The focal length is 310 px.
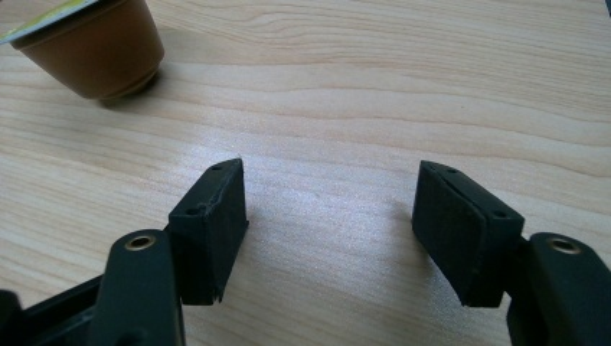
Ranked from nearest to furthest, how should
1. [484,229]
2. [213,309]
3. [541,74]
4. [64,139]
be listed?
1. [484,229]
2. [213,309]
3. [64,139]
4. [541,74]

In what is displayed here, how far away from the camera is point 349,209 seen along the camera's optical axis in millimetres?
110

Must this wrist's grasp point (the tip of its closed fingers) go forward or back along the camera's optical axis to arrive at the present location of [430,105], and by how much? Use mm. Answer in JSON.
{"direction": "forward", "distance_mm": 21}

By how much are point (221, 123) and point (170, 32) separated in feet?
0.21

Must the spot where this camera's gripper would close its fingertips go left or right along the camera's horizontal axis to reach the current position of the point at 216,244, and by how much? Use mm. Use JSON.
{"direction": "left", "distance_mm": 29}

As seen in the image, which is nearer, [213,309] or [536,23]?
[213,309]

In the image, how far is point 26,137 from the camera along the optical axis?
12.3 cm

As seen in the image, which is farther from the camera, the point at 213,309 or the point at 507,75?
the point at 507,75

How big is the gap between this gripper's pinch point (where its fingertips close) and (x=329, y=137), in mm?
24

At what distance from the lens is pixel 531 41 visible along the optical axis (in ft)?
0.51

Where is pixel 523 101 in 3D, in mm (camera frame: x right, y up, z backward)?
(95, 31, -135)

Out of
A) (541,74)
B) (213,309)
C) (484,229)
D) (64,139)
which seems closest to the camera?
(484,229)

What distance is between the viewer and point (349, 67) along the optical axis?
0.14 m

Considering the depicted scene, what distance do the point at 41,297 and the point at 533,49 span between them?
223mm

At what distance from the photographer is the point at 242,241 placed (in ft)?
0.34

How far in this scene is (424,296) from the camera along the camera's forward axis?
9.6cm

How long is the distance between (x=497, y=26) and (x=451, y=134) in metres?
0.08

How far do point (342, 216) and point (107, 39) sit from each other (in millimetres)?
99

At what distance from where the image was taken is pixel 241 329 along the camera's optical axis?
0.09 meters

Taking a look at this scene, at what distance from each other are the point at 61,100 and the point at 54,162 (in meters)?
0.03

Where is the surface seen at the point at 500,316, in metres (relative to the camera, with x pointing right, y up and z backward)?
(0.059, -0.043, -0.093)

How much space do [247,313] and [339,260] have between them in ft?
0.11

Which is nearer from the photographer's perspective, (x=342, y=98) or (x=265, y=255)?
(x=265, y=255)

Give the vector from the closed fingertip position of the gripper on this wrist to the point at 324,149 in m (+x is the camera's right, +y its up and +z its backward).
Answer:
(-0.001, 0.016, -0.010)

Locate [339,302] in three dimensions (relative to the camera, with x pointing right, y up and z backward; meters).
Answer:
(0.010, -0.039, -0.095)

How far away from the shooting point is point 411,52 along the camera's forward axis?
0.489 feet

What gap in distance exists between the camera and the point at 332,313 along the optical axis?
0.09 meters
